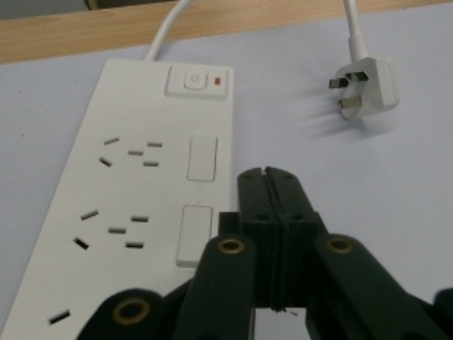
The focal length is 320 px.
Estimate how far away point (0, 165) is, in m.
0.19
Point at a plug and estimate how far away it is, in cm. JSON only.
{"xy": [366, 78], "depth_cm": 20.0}
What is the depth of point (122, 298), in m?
0.06
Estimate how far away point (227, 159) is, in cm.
17.3
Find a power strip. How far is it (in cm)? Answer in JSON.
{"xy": [143, 195], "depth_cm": 15.7}
